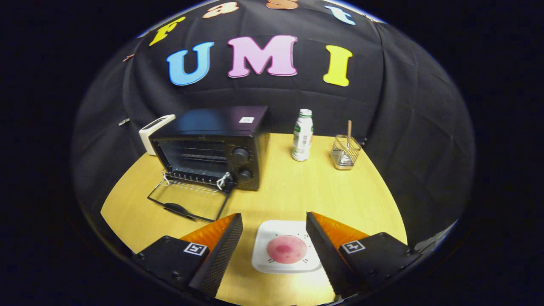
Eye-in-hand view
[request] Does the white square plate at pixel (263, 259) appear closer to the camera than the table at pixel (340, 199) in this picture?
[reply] Yes
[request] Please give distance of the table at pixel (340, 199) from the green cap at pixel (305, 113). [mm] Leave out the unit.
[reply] 308
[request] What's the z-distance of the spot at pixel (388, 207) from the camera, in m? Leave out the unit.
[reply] 0.300
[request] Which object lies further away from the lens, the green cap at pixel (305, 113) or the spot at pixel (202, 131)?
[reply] green cap at pixel (305, 113)
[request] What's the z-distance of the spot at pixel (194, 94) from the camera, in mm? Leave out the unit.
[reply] 609
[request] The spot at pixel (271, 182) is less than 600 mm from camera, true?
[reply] Yes
